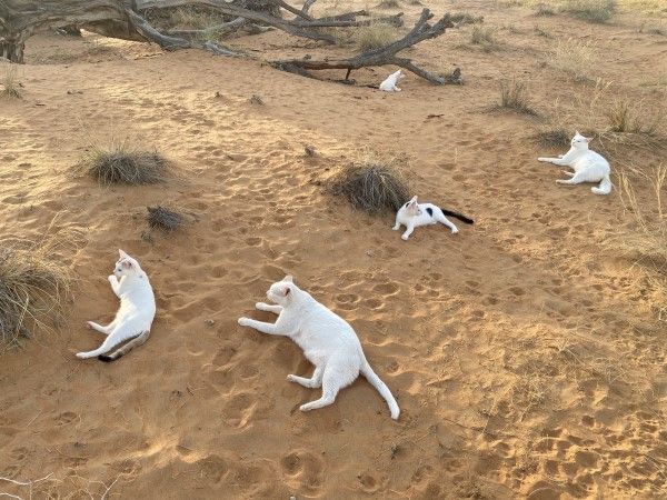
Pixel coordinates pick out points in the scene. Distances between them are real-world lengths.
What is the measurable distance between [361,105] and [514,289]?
16.9 feet

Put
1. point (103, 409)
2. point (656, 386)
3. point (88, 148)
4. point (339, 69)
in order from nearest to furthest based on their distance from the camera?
1. point (103, 409)
2. point (656, 386)
3. point (88, 148)
4. point (339, 69)

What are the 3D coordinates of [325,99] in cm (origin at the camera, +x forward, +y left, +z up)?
(892, 14, 257)

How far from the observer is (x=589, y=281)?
16.4ft

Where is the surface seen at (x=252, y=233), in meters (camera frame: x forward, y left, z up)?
(5.01, 0.77, 0.15)

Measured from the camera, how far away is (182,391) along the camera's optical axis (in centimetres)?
341

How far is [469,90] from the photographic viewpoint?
397 inches

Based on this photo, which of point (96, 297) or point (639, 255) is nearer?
point (96, 297)

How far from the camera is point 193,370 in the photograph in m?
3.56

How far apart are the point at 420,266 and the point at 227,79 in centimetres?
597

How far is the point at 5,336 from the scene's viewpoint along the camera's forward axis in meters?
3.46

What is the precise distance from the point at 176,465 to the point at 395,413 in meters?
1.36

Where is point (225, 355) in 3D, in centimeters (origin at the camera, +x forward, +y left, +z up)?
(372, 77, -75)

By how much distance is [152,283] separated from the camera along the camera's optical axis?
13.9 ft

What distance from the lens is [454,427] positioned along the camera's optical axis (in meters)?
3.40

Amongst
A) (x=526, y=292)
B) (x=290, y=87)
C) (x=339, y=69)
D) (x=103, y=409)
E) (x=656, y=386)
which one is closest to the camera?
(x=103, y=409)

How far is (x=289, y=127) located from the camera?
24.6 ft

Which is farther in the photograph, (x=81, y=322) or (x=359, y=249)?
(x=359, y=249)

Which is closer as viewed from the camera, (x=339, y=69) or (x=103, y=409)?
(x=103, y=409)

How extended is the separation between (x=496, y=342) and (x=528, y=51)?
11.2 metres

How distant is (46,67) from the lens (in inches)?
361

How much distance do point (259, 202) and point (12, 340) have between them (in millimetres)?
2659

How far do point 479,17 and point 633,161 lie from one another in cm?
1115
